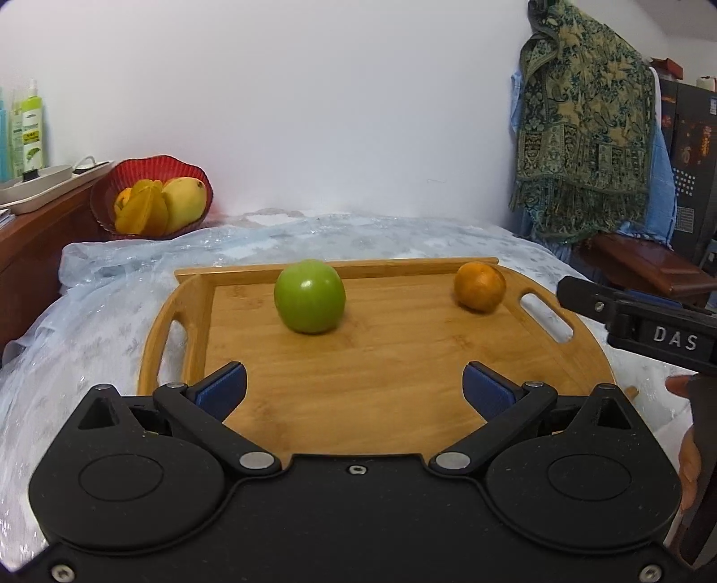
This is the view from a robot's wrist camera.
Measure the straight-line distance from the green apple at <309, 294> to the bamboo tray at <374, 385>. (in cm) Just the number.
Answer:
8
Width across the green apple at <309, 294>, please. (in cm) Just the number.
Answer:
6
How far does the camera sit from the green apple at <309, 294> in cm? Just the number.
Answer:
26
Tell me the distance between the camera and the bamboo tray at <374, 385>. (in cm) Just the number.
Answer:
23
